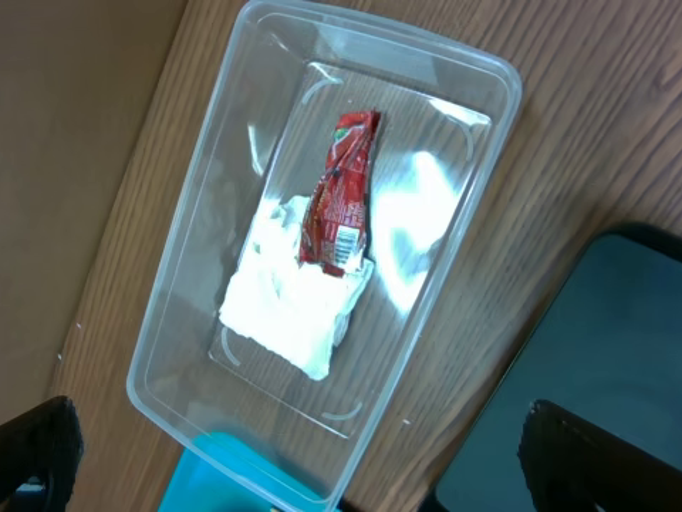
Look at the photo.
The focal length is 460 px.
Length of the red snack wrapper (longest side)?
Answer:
12.9 cm
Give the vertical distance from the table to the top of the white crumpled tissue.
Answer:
1.8 cm
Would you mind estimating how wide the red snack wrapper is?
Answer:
4.1 cm
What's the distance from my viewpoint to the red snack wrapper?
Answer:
36.6 cm
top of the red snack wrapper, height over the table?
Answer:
2.6 cm
